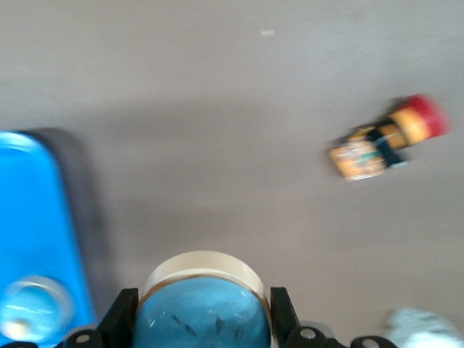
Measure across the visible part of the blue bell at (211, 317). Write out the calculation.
Physical size ≈ 5.6 cm
Edges: (136, 317), (270, 317)
Size in pixels = 270 − 136 = 134 px
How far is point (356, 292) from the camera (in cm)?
31.7
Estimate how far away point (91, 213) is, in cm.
31.2
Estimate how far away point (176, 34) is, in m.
0.263
